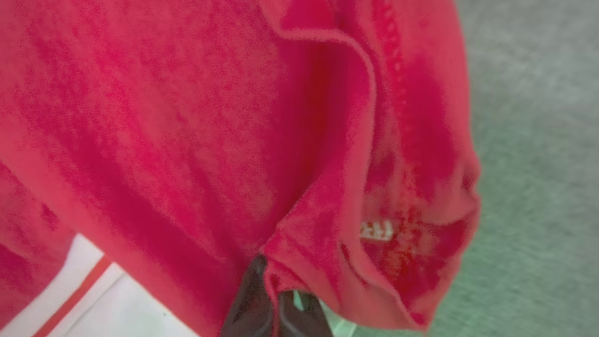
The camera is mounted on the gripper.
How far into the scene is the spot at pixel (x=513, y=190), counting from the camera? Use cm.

around 9.3 centimeters

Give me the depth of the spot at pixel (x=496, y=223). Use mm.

around 94 millimeters

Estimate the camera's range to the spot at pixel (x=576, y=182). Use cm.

around 9.1 centimeters

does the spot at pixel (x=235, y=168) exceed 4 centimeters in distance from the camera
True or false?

true

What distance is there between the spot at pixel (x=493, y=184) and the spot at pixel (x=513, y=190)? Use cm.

around 0.5 centimeters

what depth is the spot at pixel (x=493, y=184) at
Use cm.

around 9.3 centimeters

